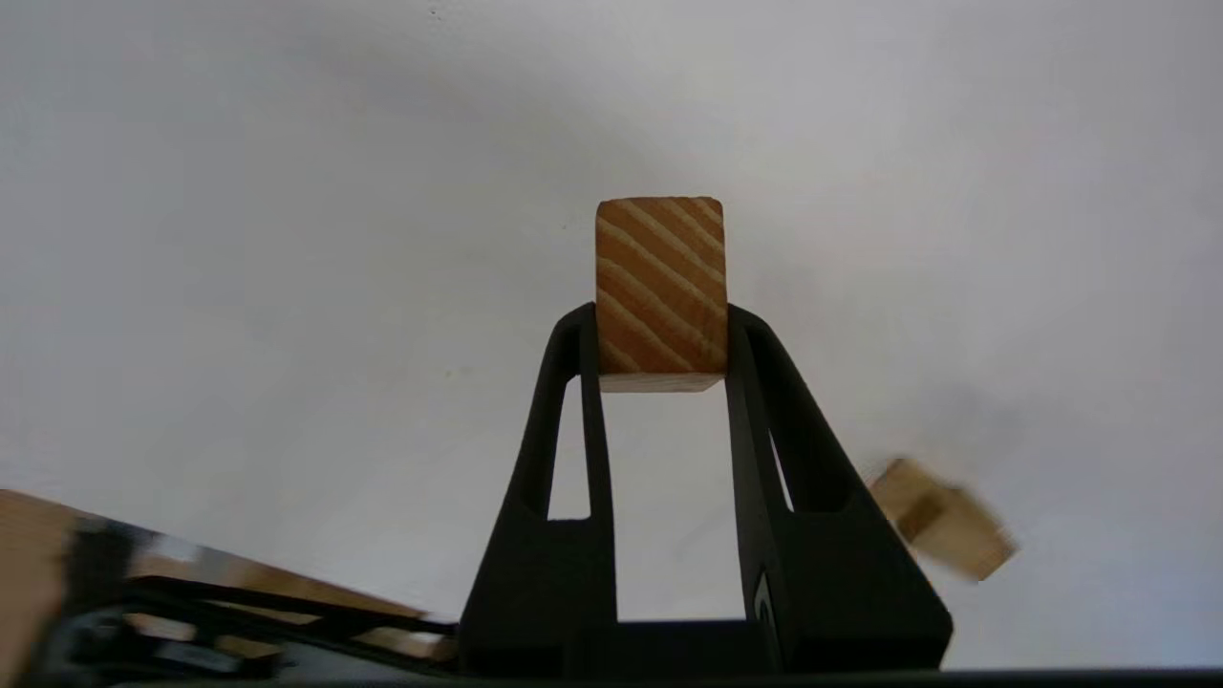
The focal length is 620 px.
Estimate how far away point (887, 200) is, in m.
0.276
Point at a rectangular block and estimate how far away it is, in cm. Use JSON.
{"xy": [660, 235], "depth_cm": 11.6}
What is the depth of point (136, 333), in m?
0.269
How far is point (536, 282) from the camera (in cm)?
27.7
